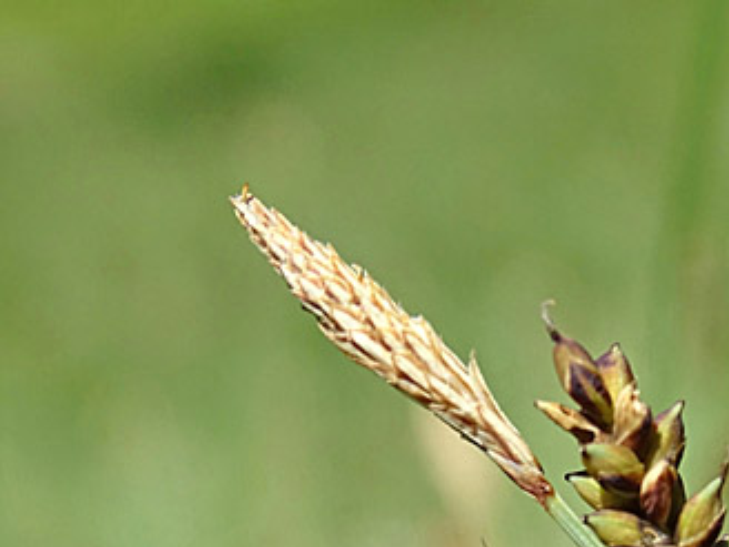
range to the tan spikelet at pixel (390, 341): 4.7 inches.
pixel (596, 448) z distance from camera: 4.6 inches.
pixel (607, 476) depth estimate: 4.6 inches.
pixel (667, 445) depth: 4.7 inches.
measured depth of pixel (625, 543): 4.6 inches.
Euclidean distance pixel (625, 543) to the tan spikelet at pixel (390, 341): 0.6 inches.
